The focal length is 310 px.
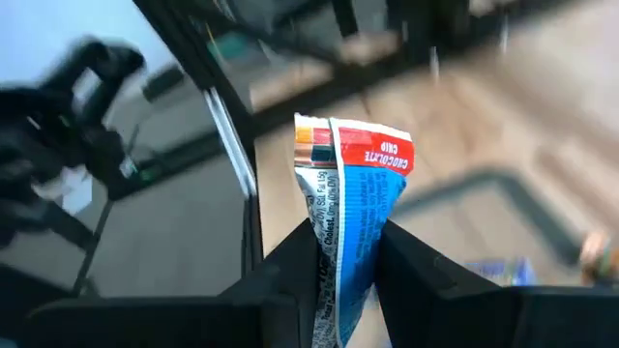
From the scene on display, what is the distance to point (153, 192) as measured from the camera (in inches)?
21.78

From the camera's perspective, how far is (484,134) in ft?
1.232

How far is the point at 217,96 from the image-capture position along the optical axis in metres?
0.458

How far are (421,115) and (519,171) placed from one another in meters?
0.150

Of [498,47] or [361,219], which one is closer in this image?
[361,219]

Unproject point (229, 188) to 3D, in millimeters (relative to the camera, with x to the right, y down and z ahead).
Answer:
(-131, 21, 482)

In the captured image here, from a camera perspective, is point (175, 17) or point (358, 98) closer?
point (175, 17)

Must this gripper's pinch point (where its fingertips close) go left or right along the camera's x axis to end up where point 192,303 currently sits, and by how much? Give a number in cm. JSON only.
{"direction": "left", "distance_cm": 2.4}

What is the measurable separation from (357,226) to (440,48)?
0.486 m

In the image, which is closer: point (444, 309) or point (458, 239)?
point (444, 309)

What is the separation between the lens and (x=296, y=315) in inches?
2.31

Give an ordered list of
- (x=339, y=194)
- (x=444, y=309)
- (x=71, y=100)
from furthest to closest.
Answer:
(x=71, y=100)
(x=339, y=194)
(x=444, y=309)

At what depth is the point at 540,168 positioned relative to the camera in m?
0.321

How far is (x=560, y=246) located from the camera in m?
0.269

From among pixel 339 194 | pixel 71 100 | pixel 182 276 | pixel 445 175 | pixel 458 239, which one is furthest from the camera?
pixel 71 100

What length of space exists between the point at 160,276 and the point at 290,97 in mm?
356

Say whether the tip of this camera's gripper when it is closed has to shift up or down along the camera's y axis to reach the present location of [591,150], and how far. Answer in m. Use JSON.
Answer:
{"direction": "up", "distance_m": 0.043}

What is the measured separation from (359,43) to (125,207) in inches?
21.08

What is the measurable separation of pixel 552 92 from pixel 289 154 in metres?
0.352

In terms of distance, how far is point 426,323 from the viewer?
62 millimetres

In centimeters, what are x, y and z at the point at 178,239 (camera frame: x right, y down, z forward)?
(-19.8, 9.4, 45.2)

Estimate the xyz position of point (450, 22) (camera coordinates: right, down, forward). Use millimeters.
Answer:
(197, -221, 454)

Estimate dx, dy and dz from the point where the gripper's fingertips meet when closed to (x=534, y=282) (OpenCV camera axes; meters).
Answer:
(0.171, 0.072, 0.148)

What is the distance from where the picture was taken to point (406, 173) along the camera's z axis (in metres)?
0.093

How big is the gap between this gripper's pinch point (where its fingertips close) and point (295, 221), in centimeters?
29.1

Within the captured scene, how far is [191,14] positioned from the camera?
1.252ft

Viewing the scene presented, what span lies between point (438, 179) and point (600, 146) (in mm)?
157
